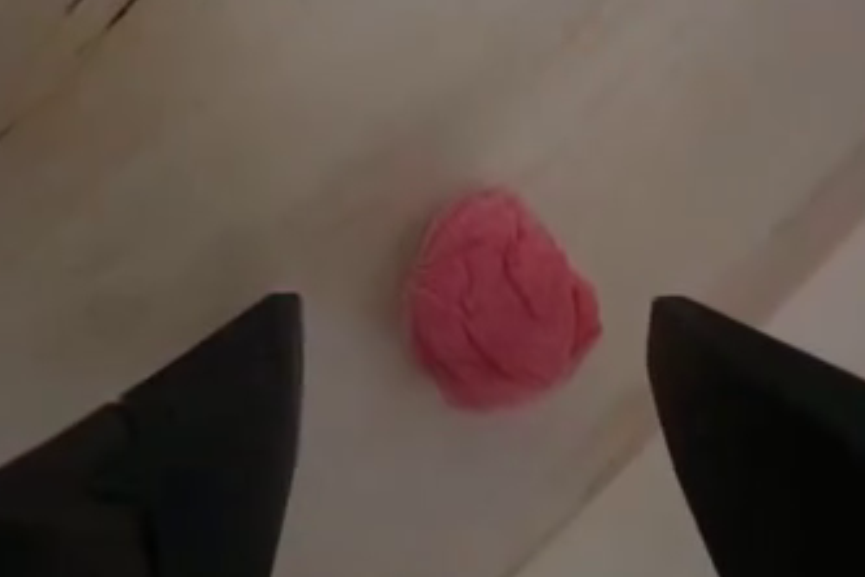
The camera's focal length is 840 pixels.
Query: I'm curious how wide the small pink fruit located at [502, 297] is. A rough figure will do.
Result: Width-wise, the small pink fruit located at [502, 297] comes in at 28 millimeters.
